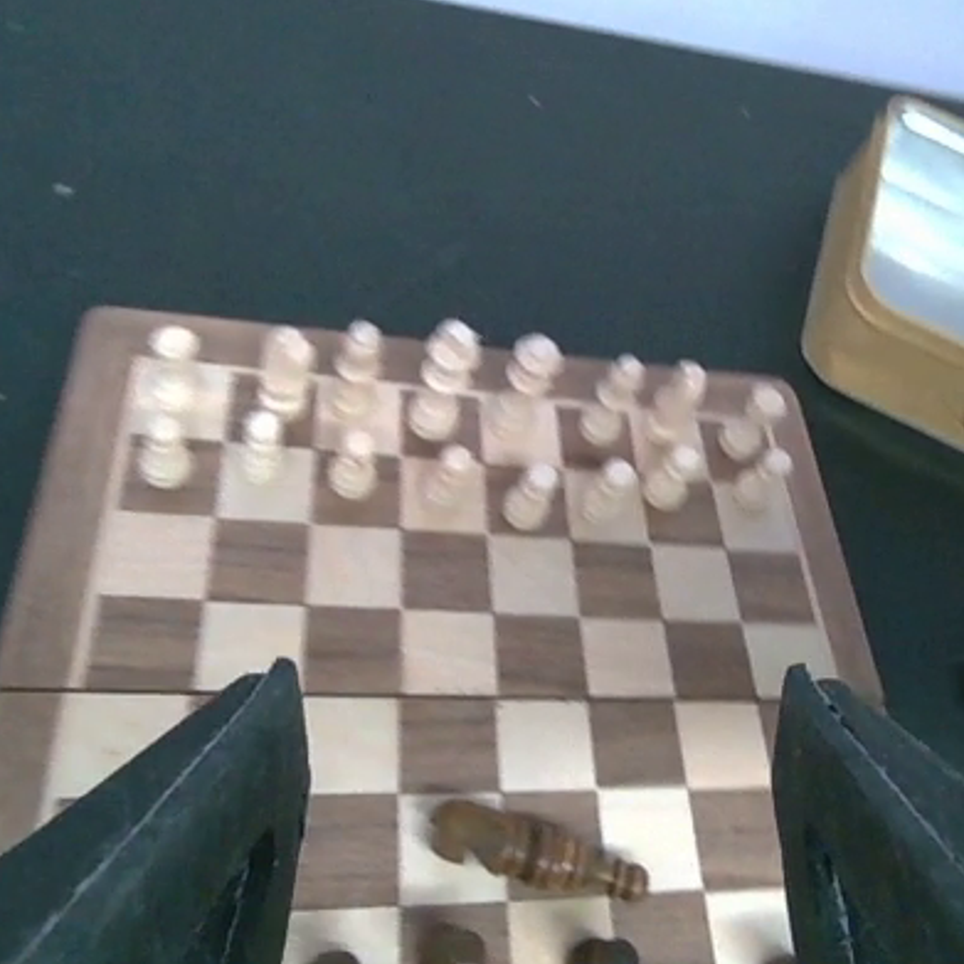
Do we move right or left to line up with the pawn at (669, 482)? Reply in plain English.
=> From what I can see, right.
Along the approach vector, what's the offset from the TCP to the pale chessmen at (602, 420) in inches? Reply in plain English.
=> Roughly 10.2 in ahead of the tips.
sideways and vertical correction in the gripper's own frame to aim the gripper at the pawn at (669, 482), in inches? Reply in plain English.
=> The in-plane displacement from the gripper axis to the pawn at (669, 482) amounts to 1.7 in to the right and 4.5 in down.
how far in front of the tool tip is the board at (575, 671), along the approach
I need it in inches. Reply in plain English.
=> I'd say 6.9 in.
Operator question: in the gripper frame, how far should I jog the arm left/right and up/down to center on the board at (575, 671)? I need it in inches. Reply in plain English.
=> Aligning the claw with the board at (575, 671) in the gripper's frame takes 0.4 in to the right and 5.8 in down.
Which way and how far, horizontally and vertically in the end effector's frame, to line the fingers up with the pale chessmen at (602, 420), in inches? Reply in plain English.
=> It's 0.8 in to the right and 3.8 in down.
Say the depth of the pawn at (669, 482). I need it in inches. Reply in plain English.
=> 14.2 in from the camera.
